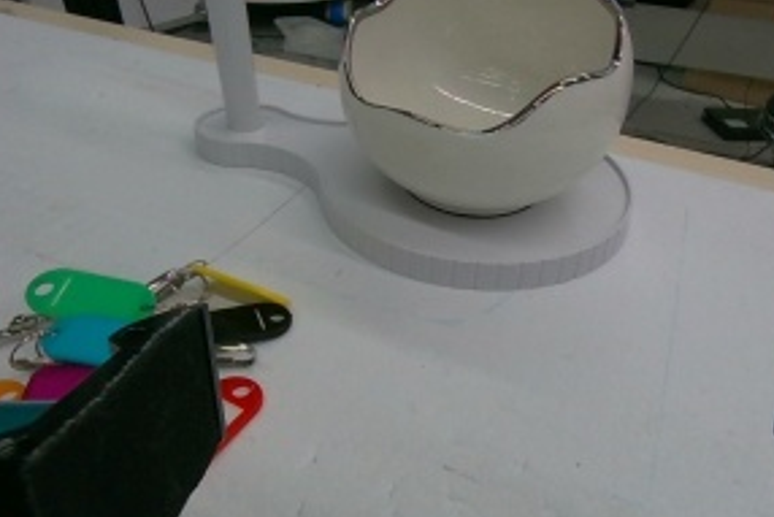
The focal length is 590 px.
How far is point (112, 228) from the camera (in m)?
0.284
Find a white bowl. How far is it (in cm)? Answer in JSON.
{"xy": [485, 66], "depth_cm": 31.3}
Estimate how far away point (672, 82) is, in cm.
225.6
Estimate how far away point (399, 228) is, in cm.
27.5
